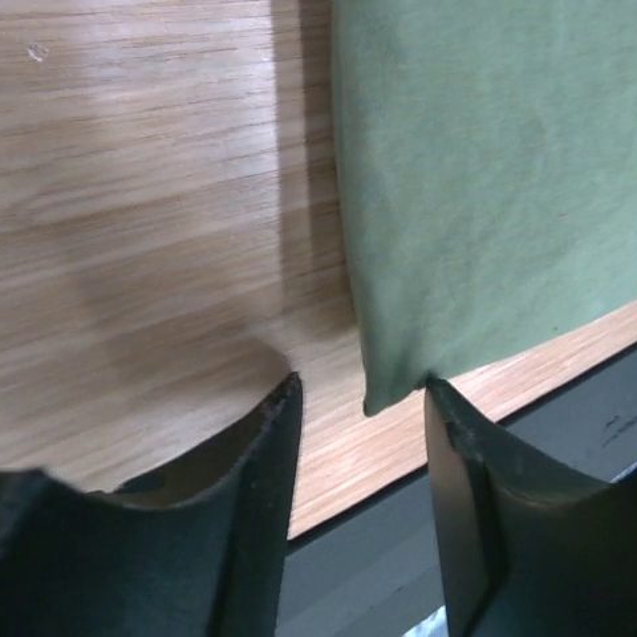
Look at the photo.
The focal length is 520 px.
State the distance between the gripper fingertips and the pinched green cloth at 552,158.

approximately 3.7 in

